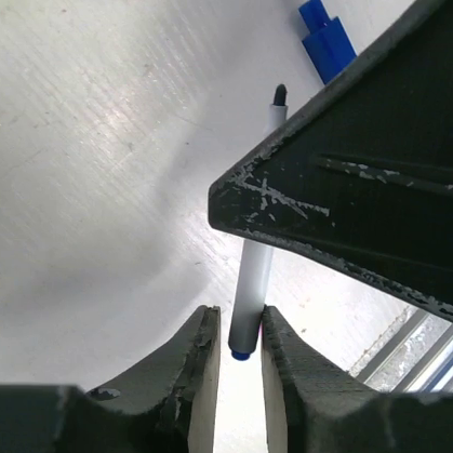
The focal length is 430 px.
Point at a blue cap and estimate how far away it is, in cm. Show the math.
Position in the image: (329, 48)
Endpoints: (305, 48), (343, 29)
Apparent size = sqrt((343 - 305)^2 + (48 - 29)^2) = 42 px
Actual size: about 1.6 cm
Depth = focal length * actual size / apparent size = 430 * 1.6 / 42 = 16.4 cm
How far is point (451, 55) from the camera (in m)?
0.078
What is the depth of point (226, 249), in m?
0.177
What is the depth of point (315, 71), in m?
0.175
